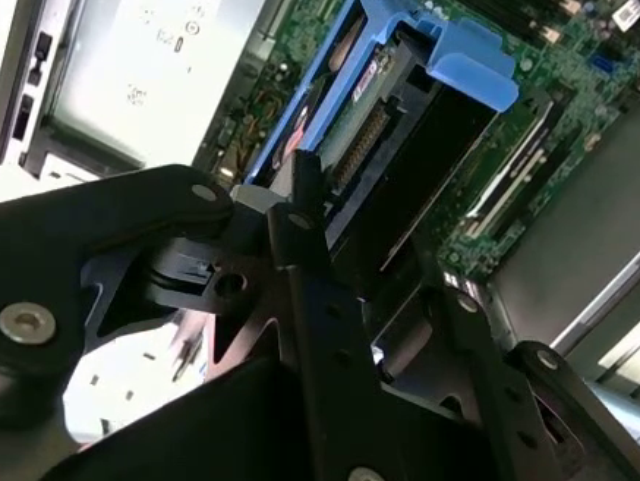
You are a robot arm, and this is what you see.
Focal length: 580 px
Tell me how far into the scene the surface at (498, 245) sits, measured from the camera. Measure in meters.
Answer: Maybe 0.480 m.
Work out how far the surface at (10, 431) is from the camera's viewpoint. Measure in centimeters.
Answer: I'd estimate 6.7 cm.
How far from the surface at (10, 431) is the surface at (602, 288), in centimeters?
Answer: It comes to 32.4 cm.
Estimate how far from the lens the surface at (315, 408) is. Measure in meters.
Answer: Depth: 0.072 m.
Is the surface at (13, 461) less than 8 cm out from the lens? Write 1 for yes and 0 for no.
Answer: 1
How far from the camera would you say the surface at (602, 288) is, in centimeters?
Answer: Approximately 32.6 cm.
